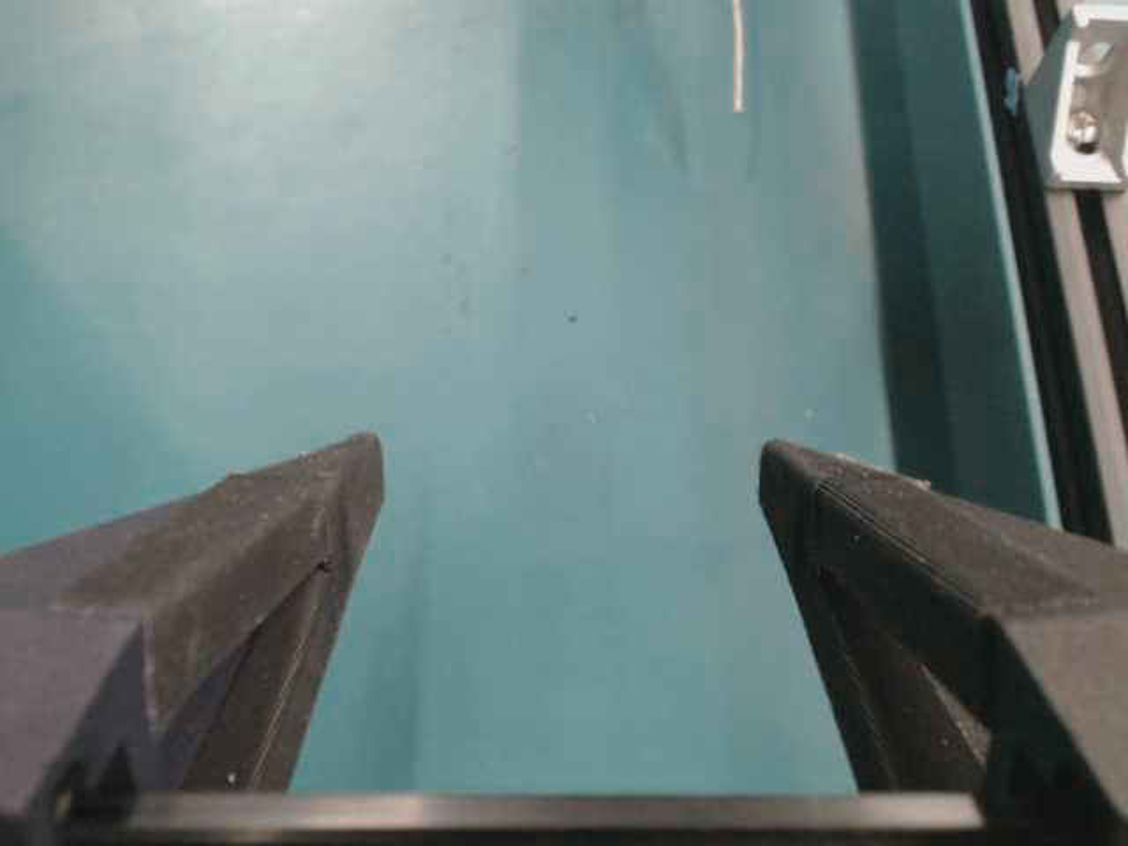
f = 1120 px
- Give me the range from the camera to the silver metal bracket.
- Close to 249 mm.
